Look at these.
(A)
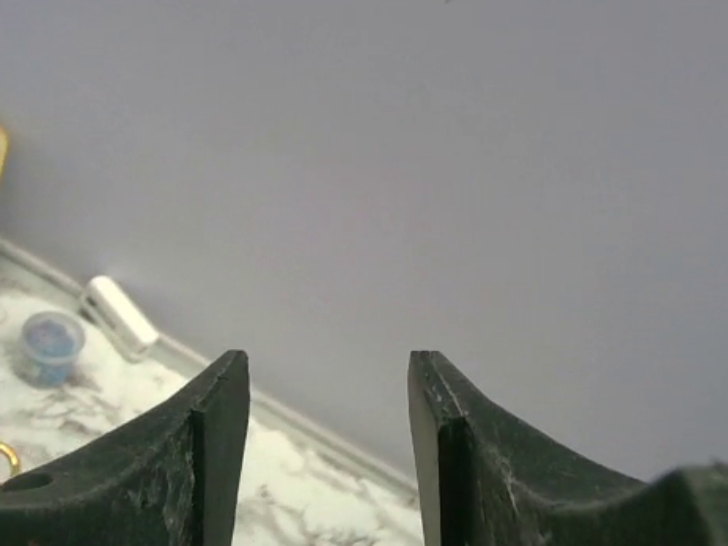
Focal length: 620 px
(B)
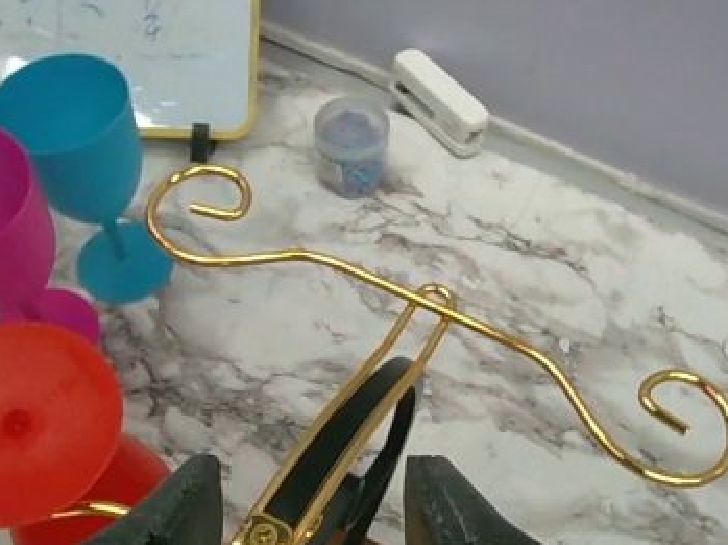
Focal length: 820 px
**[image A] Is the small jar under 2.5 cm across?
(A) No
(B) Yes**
(A) No

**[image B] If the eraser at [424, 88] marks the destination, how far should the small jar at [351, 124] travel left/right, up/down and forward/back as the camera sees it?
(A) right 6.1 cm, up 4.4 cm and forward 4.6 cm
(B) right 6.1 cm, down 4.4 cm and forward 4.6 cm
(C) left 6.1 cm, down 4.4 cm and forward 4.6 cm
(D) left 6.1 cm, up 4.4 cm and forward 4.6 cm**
(A) right 6.1 cm, up 4.4 cm and forward 4.6 cm

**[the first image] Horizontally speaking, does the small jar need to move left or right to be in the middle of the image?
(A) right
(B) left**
(A) right

